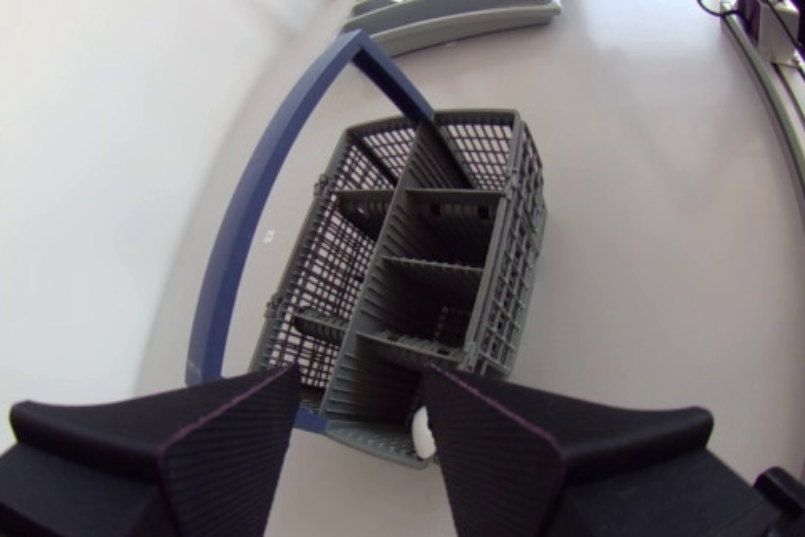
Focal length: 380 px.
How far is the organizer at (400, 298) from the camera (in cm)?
27.0
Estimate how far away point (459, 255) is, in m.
0.294
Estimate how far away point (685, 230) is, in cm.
22.0
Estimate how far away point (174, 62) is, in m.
0.622
